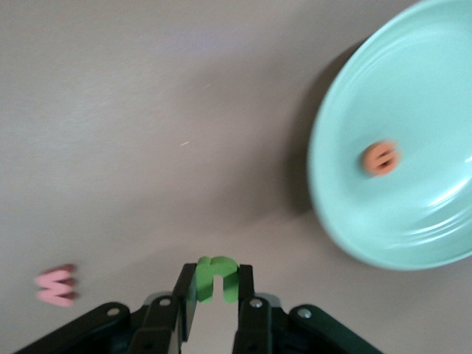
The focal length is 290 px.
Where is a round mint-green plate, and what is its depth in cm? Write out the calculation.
Location: (402, 91)
Edges: (390, 21), (390, 268)
Size in pixels = 268 - 21 = 247 px
Actual size ≈ 18.3 cm
Depth = focal length × actual size / size in pixels = 290 × 18.3 / 247 = 21.5 cm
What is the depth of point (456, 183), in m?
0.24
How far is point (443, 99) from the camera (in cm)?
21.2
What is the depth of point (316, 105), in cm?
21.0
